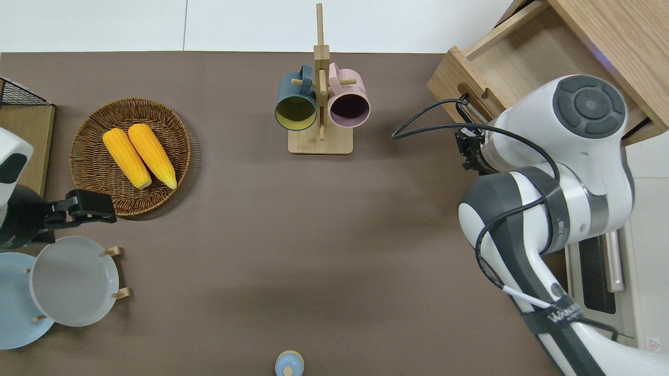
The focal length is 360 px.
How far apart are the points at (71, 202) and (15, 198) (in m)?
0.055
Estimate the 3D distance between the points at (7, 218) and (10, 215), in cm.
0.4
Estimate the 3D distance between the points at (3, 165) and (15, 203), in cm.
5.3
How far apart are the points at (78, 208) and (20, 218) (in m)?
0.054
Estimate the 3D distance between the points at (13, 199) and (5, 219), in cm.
2.1
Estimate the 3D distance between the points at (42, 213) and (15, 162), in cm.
7.9
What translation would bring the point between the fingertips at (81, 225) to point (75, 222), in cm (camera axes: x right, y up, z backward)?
3.9, 1.2, 6.7
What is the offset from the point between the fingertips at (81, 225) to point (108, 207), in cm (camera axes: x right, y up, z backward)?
6.9, 2.9, 4.8
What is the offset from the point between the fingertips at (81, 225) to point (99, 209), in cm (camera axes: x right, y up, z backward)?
7.1, 2.7, 7.0
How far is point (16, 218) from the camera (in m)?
0.372
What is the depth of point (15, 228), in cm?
37.4
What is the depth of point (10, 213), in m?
0.365
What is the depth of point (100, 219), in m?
0.479
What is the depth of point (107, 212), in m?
0.467
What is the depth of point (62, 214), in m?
0.429
